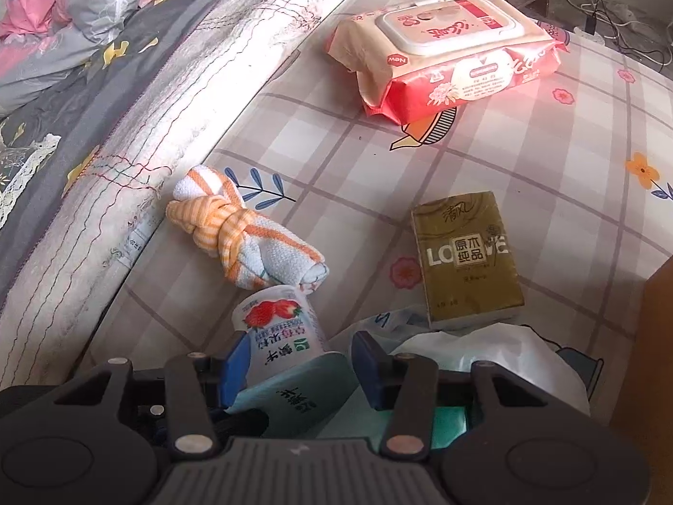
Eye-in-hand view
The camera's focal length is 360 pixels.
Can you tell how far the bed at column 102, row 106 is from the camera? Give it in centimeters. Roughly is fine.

Around 37 centimeters

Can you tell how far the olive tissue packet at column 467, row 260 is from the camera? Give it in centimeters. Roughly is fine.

Around 18 centimeters

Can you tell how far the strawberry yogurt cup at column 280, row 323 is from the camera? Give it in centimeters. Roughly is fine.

Around 18 centimeters

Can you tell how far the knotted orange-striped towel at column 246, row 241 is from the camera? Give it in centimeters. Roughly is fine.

Around 22 centimeters

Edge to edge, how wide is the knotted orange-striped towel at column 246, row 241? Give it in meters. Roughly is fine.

Around 0.04 meters

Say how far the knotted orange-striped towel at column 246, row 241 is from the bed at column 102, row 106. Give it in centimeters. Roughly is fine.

Around 31 centimeters

